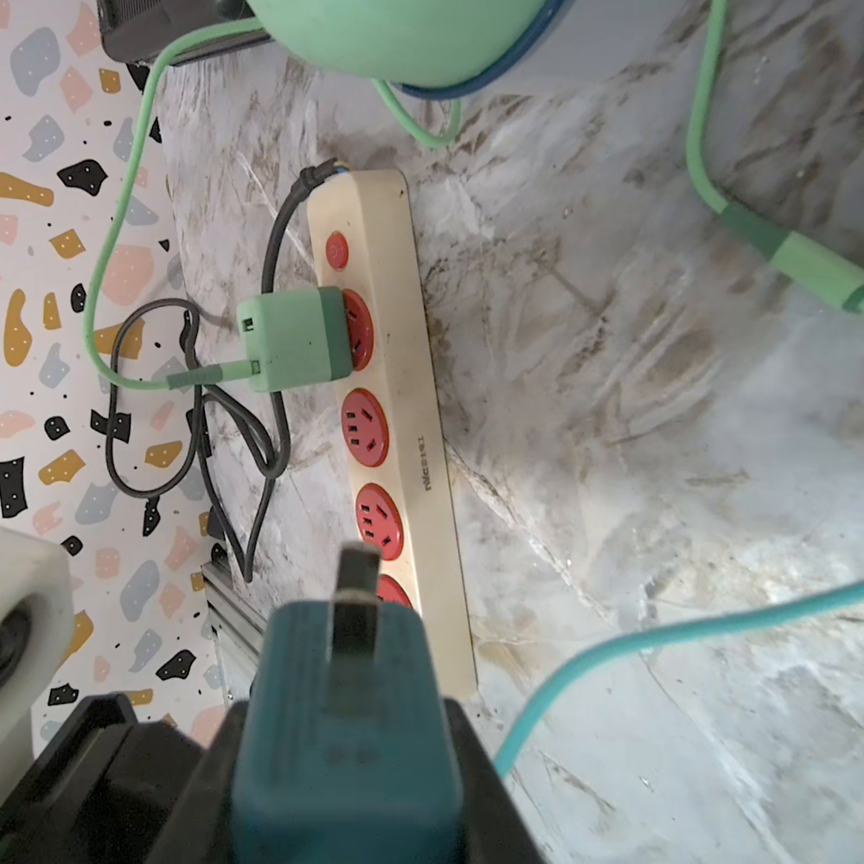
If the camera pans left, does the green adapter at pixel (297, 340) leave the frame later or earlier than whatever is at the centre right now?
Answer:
later
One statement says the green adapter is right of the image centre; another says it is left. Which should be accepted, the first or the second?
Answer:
the second
